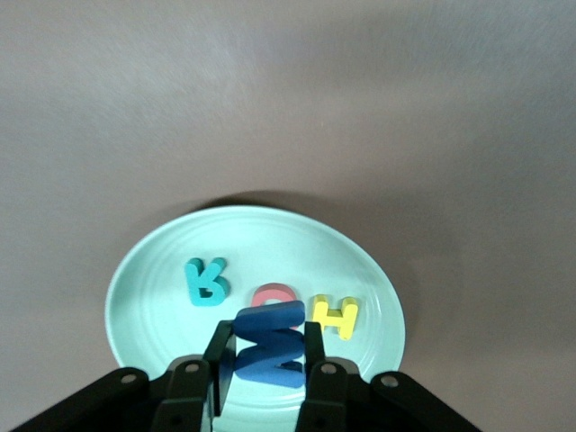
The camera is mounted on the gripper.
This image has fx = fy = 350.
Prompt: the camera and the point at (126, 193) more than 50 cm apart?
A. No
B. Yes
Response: A

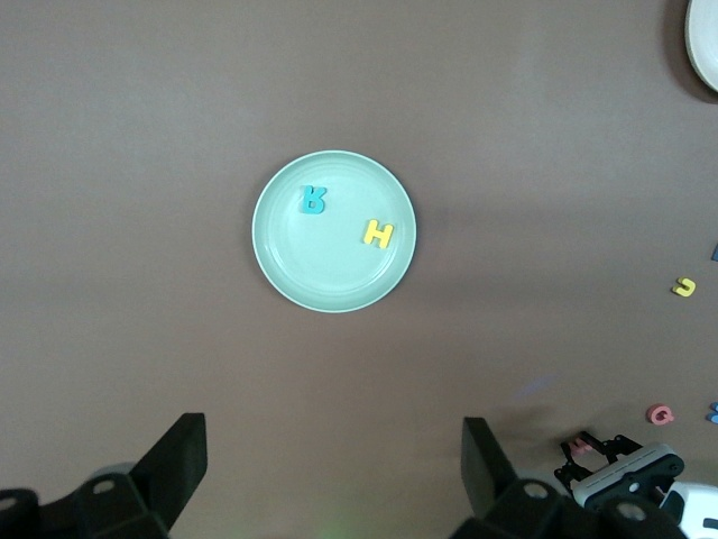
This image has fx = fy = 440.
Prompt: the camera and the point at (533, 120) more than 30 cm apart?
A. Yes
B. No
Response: A

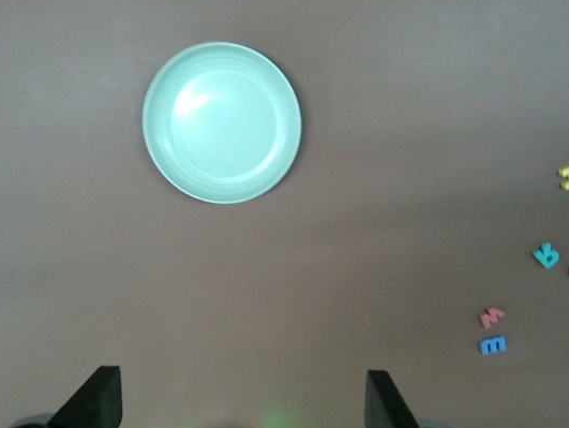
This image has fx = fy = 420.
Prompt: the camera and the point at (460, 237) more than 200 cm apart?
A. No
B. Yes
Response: A

